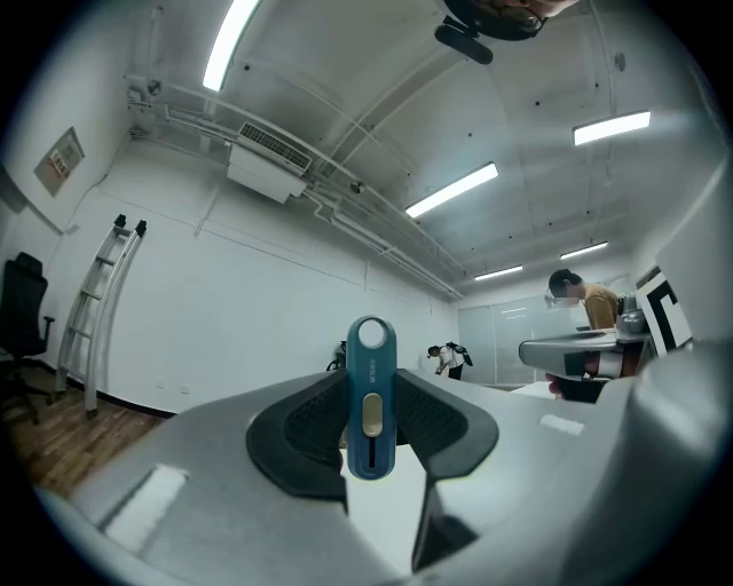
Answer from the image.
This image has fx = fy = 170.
Question: Which one is deeper in the image, point (503, 205) or point (427, 172)?
Answer: point (503, 205)

Question: Compute the depth of point (527, 271) in camera coordinates.
Answer: 3.6m

Question: How far does point (226, 182) lie from the point of view of this shot?
Answer: 1.6m

Question: Which sits in front relative to the camera, point (513, 361) or the blue utility knife @ (369, 397)?
Answer: the blue utility knife @ (369, 397)

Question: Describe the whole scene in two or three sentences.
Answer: A fisheye view shows a black-fingered gripper holding a small blue tool with a round hole at one end and a beige slider. Behind it is a white-walled room with a wooden floor, a ladder, a black office chair and long ceiling lights. A few people are in the room, including one in a tan top on the right and one bending over in the background.

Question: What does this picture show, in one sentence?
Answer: It shows a gripper holding up a small blue utility knife in a bright white room with people working in the background.

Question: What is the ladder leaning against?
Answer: The ladder is leaning against the white wall.

